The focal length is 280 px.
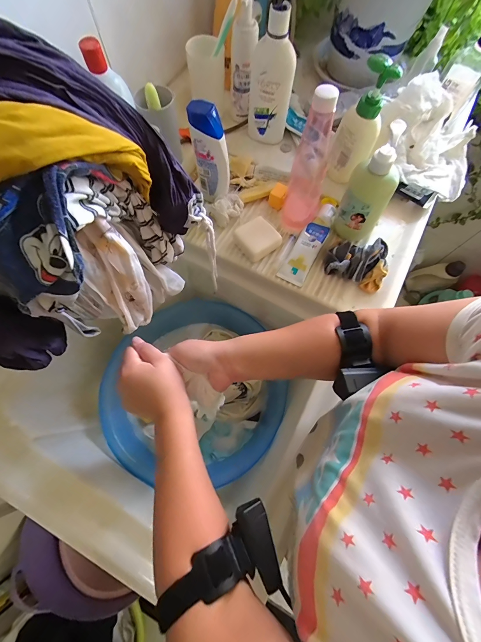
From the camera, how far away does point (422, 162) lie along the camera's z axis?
0.522 m

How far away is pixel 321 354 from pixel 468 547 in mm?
198

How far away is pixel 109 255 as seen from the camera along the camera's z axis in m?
0.267

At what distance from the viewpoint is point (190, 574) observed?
23.7 centimetres

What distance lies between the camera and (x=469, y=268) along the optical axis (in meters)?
1.363

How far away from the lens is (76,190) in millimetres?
198

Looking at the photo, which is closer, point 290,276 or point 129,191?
point 129,191

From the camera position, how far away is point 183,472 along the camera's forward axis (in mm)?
298

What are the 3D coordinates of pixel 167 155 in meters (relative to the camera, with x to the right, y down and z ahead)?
(-0.068, -0.154, 0.259)

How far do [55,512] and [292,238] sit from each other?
56.5 cm

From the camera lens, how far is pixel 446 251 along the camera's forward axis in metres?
1.326

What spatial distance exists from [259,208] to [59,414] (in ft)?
1.846

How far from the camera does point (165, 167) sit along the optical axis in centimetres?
26.2

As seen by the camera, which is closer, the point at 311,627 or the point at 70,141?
the point at 70,141

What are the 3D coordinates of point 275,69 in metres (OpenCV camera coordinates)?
(0.058, -0.420, 0.463)

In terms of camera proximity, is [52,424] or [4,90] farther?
[52,424]

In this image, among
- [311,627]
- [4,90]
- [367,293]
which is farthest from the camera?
[367,293]

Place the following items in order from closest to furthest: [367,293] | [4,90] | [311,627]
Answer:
[4,90], [311,627], [367,293]

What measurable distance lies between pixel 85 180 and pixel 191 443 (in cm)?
27.9

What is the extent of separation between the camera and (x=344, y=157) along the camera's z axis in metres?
0.500

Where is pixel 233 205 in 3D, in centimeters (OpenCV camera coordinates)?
(-1.3, -21.5, 51.5)

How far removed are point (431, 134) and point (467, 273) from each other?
46.25 inches

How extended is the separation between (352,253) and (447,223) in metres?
1.078
